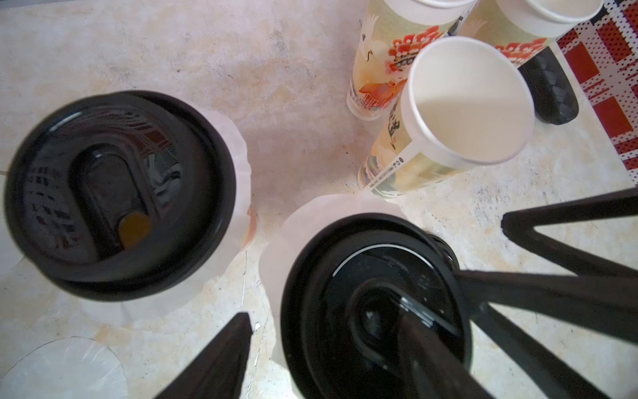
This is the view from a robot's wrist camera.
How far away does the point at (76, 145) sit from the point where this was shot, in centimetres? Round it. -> 9 centimetres
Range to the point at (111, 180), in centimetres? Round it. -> 9 centimetres
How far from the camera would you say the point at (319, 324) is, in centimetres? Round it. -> 9 centimetres
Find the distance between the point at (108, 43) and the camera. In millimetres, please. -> 302 millimetres
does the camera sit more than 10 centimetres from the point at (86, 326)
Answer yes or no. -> Yes
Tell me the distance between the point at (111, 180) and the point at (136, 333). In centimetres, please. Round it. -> 23 centimetres
